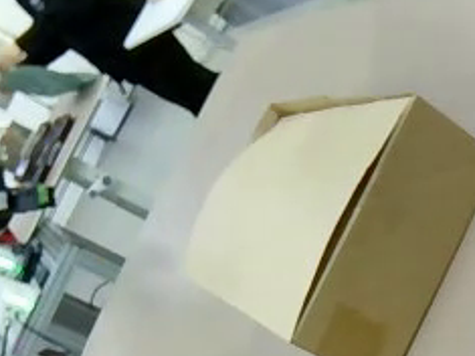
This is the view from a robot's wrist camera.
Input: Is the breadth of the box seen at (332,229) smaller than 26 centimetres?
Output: yes
